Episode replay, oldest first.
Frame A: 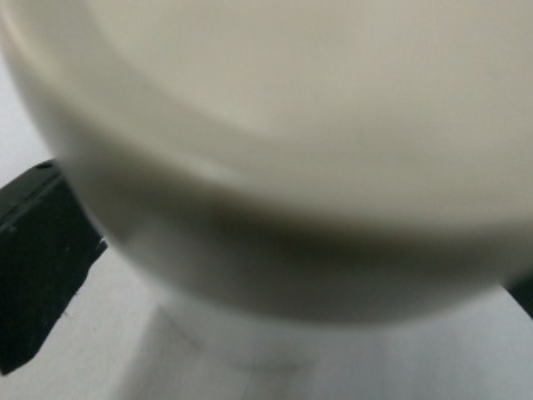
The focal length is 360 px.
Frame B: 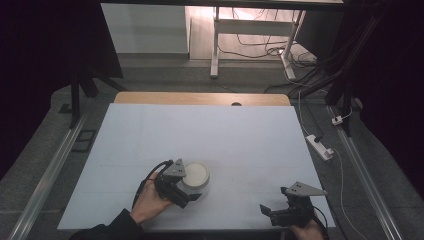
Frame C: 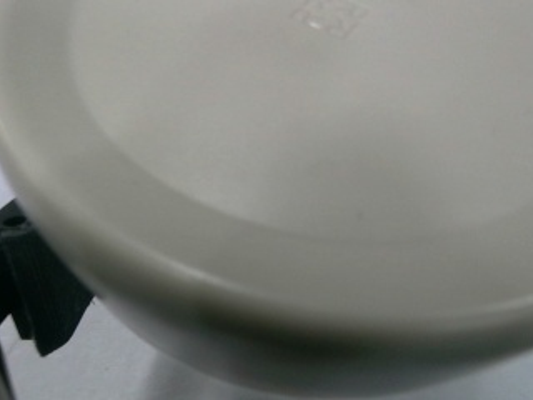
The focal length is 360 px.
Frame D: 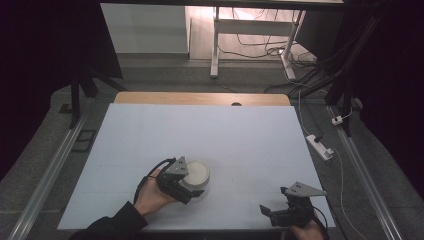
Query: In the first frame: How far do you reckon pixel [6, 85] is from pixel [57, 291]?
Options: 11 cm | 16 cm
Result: 16 cm
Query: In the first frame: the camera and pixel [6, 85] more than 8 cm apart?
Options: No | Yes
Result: Yes
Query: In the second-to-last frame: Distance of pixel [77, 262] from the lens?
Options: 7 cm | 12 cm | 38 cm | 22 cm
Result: 7 cm
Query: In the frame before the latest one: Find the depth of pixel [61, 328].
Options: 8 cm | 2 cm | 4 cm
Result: 8 cm
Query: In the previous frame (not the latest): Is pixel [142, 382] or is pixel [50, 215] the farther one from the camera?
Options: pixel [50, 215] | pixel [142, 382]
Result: pixel [142, 382]
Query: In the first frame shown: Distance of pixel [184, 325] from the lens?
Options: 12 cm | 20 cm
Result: 12 cm
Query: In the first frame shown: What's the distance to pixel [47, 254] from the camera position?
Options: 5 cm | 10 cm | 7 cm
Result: 7 cm
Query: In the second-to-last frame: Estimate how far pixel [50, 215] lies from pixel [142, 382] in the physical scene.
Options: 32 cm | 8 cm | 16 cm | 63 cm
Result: 8 cm
